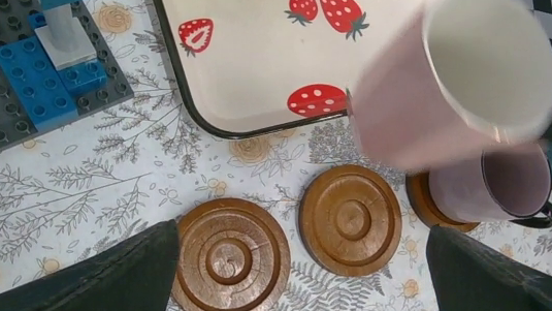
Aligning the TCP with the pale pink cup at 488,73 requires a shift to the right.
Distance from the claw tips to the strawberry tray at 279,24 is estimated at 35 cm.
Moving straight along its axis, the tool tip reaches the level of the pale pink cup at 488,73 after 13 cm.
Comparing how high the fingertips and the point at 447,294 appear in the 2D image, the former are higher.
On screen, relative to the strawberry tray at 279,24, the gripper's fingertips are lower.
